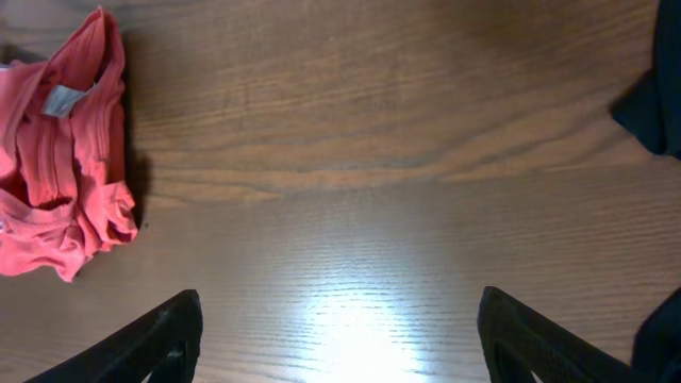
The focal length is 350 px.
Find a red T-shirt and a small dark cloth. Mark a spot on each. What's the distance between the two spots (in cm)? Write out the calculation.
Red T-shirt: pixel (59, 160), depth ≈ 31.8 cm
Small dark cloth: pixel (659, 86), depth ≈ 23.3 cm
Gap across the image ≈ 47.9 cm
Depth gap = 31.8 - 23.3 = 8.5 cm
Distance = sqrt(gap across the image^2 + depth gap^2) = sqrt(47.9^2 + 8.5^2) = 48.6 cm
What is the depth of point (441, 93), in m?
0.280
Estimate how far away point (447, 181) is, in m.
0.281
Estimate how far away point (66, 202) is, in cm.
31.9
